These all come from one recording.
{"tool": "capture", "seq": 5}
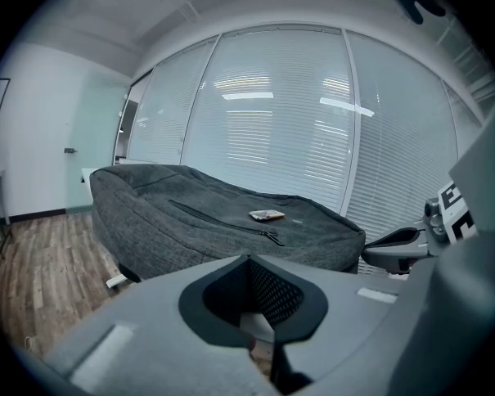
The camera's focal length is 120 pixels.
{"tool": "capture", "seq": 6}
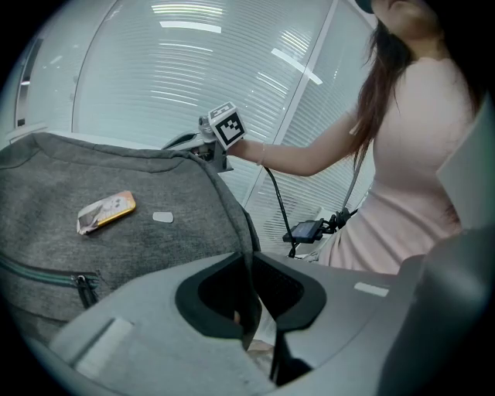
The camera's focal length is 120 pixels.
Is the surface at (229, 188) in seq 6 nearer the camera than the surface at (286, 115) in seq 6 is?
No

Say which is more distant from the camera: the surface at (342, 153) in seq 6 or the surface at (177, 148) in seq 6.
The surface at (342, 153) in seq 6

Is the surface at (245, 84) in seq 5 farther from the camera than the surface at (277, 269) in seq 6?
Yes

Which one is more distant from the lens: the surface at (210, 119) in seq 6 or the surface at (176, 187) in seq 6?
The surface at (210, 119) in seq 6

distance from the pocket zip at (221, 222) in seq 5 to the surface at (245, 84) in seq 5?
37.0 inches

